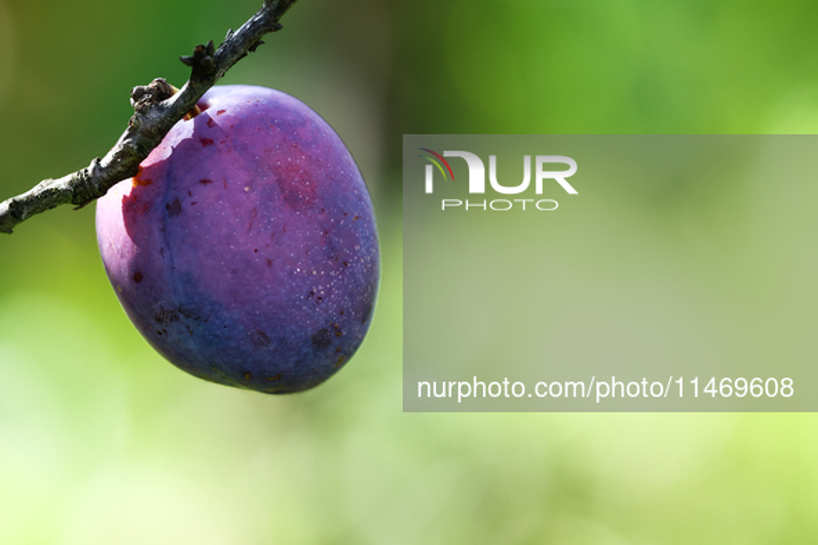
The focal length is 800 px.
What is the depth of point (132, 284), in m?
0.12
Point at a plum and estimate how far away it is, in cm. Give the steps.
Pixel: (247, 244)
Edges: (211, 89), (280, 390)
Size in the image = √((280 - 211)² + (390 - 89)²) = 309 px
True size ≈ 4.8 cm
Distance from the camera = focal length × true size / size in the image = 800 × 4.8 / 309 = 12.4 cm
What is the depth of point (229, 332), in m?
0.12
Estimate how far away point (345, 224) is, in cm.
12.8
